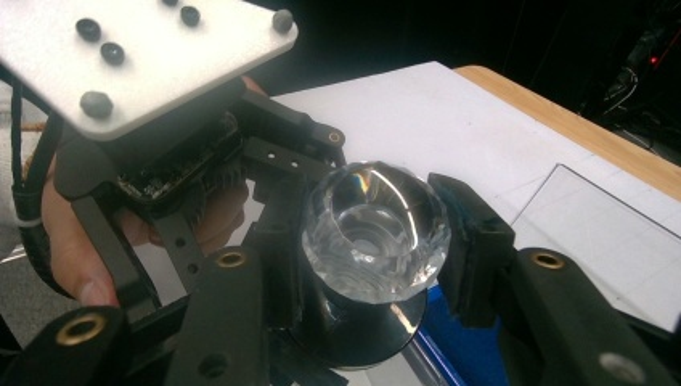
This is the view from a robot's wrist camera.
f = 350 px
Not the pixel distance, the real one: how far is pixel (611, 208) from pixel (220, 221), in mm? 213
Is pixel (296, 127) in excess of 80 mm from the lens? Write 1 for yes and 0 for no. 1
Work out how far pixel (304, 123) is from the camera's viewpoint. Report lengths in mm. 151
